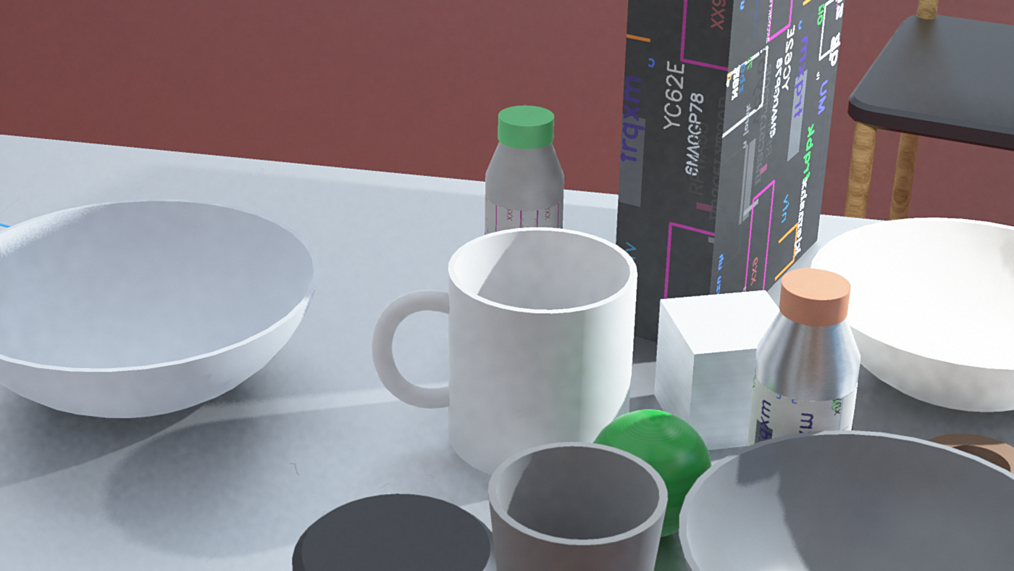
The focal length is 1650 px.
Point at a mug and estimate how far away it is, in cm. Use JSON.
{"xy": [524, 351], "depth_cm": 74.5}
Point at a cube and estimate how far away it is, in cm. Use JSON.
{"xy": [711, 361], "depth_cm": 78.1}
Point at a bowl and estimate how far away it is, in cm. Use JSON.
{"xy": [146, 303], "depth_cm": 90.7}
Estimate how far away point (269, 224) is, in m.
0.896
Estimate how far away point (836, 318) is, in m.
0.709
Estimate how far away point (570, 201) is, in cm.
105.9
